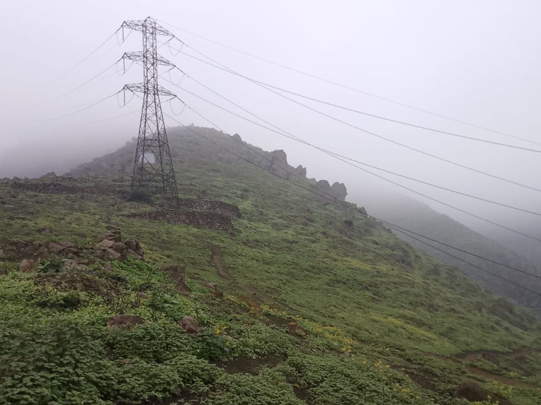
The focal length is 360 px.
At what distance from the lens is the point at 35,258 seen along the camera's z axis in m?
18.9

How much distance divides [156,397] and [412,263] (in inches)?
2714

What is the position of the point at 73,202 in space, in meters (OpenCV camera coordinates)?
(-23.72, 0.05, 44.39)

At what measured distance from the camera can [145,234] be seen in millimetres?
35337

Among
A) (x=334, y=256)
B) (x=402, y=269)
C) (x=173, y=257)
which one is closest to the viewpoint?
(x=173, y=257)

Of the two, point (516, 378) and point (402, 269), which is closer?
point (516, 378)

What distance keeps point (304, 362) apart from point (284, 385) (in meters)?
2.71

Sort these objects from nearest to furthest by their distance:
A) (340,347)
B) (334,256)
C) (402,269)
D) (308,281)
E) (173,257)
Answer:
(340,347), (173,257), (308,281), (334,256), (402,269)

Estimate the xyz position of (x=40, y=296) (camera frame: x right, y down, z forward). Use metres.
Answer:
(-8.29, 3.39, 13.28)

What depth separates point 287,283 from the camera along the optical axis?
32.6 meters

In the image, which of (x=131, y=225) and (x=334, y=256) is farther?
(x=334, y=256)

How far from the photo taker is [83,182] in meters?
55.6

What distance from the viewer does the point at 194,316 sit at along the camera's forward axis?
49.2 ft

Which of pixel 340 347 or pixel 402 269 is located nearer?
pixel 340 347

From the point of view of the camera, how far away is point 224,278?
2867 cm

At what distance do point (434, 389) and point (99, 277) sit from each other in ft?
52.6

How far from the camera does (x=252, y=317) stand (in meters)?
17.8

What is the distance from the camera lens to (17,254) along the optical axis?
19258mm

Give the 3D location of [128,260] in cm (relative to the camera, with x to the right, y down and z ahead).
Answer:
(-841, 345, 2171)

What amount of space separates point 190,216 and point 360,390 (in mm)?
37355

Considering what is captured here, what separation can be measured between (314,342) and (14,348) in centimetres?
1234

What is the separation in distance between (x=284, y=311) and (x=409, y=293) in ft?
92.3

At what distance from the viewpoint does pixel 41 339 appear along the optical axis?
8.85 m
